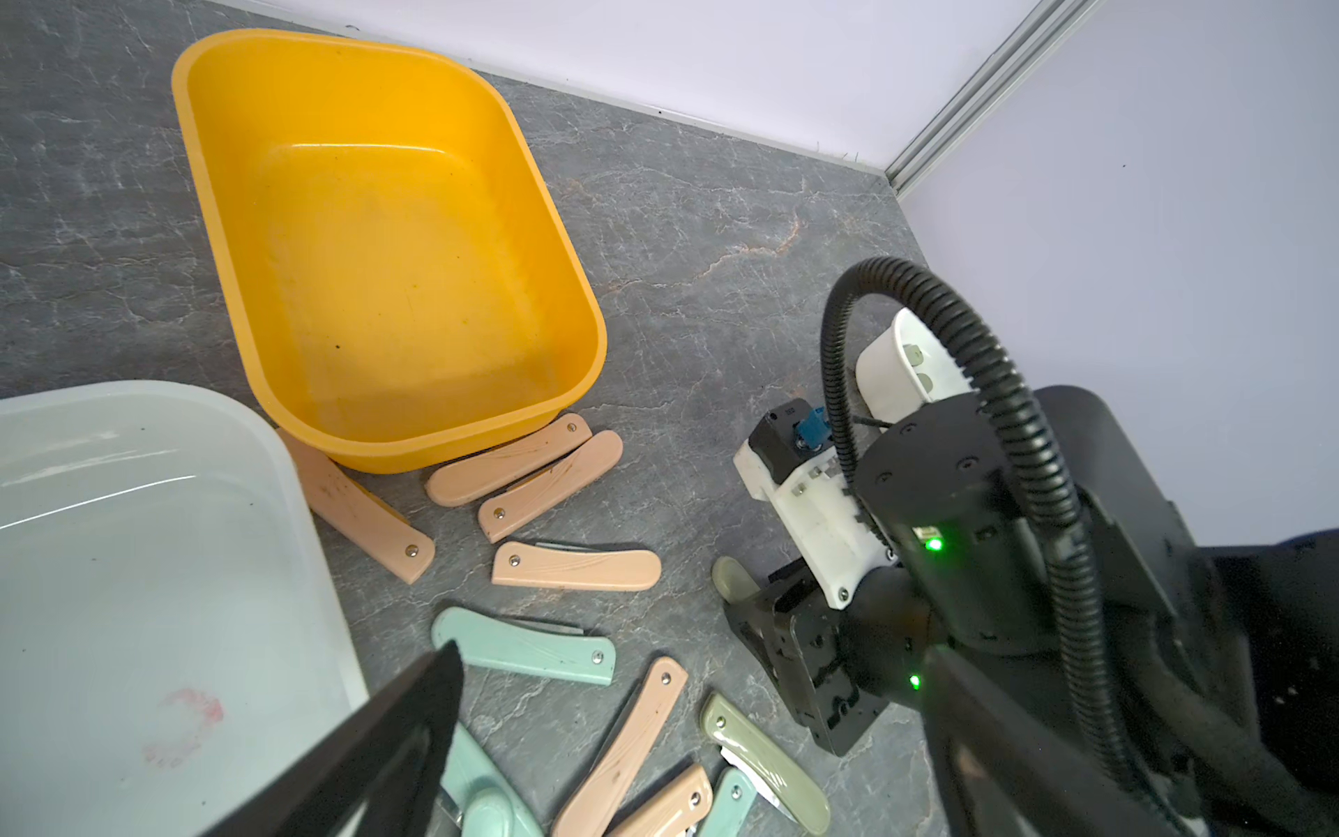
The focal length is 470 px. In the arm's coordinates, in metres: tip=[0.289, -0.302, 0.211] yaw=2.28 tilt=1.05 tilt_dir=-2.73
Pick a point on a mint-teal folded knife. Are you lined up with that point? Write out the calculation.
Mint-teal folded knife: pixel (522, 646)
Spot straight below the gripper: (511, 686)
Error right in the image ≈ 0.001 m
Error up in the image ≈ 0.019 m
Image right, in the arm's axes = (cos(yaw), sin(yaw)) = (cos(2.28), sin(2.28)) = (-0.651, 0.759)
Image up, in the arm's axes = (-sin(yaw), cos(yaw)) = (-0.759, -0.651)
Move = error right × image right + error up × image up = 0.001 × (-0.651, 0.759) + 0.019 × (-0.759, -0.651) = (-0.015, -0.012) m
New position = tip + move = (0.289, -0.302) + (-0.015, -0.012) = (0.274, -0.314) m
Length of the move = √((-0.015)² + (-0.012)²) = 0.019 m
Lined up (within 0.02 m)? 0.019 < 0.02, so yes
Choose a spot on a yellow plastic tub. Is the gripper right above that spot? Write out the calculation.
Yellow plastic tub: pixel (406, 275)
Spot straight below the gripper: (511, 686)
Error right in the image ≈ -0.102 m
Error up in the image ≈ 0.221 m
Image right, in the arm's axes = (cos(yaw), sin(yaw)) = (cos(2.28), sin(2.28)) = (-0.651, 0.759)
Image up, in the arm's axes = (-sin(yaw), cos(yaw)) = (-0.759, -0.651)
Move = error right × image right + error up × image up = -0.102 × (-0.651, 0.759) + 0.221 × (-0.759, -0.651) = (-0.101, -0.221) m
New position = tip + move = (0.289, -0.302) + (-0.101, -0.221) = (0.188, -0.523) m
Length of the move = √((-0.101)² + (-0.221)²) = 0.243 m
Lined up (within 0.02 m)? 0.243 ≥ 0.02, so no
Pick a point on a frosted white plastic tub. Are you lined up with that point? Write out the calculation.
Frosted white plastic tub: pixel (144, 543)
Spot straight below the gripper: (511, 686)
Error right in the image ≈ -0.166 m
Error up in the image ≈ 0.053 m
Image right, in the arm's axes = (cos(yaw), sin(yaw)) = (cos(2.28), sin(2.28)) = (-0.651, 0.759)
Image up, in the arm's axes = (-sin(yaw), cos(yaw)) = (-0.759, -0.651)
Move = error right × image right + error up × image up = -0.166 × (-0.651, 0.759) + 0.053 × (-0.759, -0.651) = (0.068, -0.160) m
New position = tip + move = (0.289, -0.302) + (0.068, -0.160) = (0.357, -0.462) m
Length of the move = √(0.068² + (-0.160)²) = 0.174 m
Lined up (within 0.02 m)? 0.174 ≥ 0.02, so no
